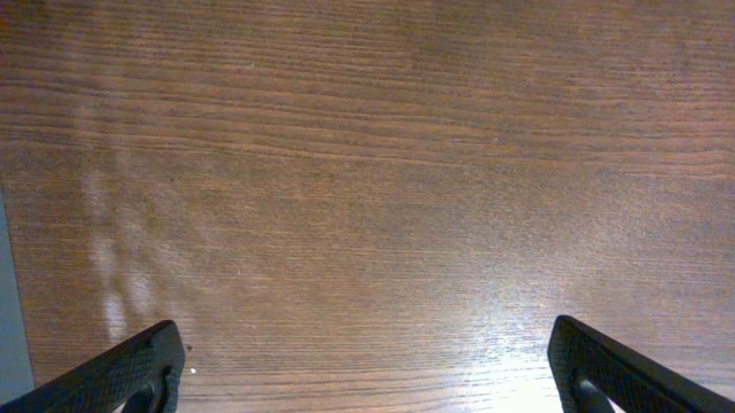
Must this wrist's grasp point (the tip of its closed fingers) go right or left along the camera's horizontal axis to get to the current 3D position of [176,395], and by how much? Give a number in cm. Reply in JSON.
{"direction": "left", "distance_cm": 4.8}

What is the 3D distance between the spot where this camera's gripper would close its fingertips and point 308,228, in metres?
0.13

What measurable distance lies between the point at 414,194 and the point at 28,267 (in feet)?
0.76

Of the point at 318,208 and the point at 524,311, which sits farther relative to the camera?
the point at 524,311

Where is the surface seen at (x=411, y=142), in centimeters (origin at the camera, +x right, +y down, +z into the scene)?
(2.4, -3.7, 21.5)

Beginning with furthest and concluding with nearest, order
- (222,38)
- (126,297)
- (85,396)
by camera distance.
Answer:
1. (126,297)
2. (222,38)
3. (85,396)

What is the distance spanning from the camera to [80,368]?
0.07 m

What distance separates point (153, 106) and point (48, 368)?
0.589ft

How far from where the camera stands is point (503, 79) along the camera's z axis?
210 millimetres

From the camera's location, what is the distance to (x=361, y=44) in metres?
0.20

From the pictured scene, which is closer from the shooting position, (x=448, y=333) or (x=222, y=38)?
(x=222, y=38)

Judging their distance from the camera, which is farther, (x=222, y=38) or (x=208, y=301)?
(x=208, y=301)

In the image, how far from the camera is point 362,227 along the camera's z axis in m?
0.22

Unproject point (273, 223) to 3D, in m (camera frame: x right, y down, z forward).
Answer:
(-0.056, 0.009, 0.220)

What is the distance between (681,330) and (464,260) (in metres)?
0.16

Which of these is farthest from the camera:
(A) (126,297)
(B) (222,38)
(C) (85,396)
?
(A) (126,297)

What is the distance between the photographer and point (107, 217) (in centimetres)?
21.4

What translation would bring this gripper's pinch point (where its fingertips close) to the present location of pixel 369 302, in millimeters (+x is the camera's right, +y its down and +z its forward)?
(1, 26, 139)

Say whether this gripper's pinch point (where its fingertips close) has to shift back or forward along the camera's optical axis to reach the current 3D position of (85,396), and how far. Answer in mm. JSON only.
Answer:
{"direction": "back", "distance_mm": 32}

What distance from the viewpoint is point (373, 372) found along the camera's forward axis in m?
0.24

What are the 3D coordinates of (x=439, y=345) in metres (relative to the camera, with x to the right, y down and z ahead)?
(0.046, 0.091, 0.243)

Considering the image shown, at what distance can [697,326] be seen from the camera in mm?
250

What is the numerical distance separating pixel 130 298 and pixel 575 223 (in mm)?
278

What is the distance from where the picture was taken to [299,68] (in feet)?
0.67

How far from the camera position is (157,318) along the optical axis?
9.00 inches

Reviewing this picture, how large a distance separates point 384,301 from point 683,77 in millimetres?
221

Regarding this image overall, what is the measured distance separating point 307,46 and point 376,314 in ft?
0.54
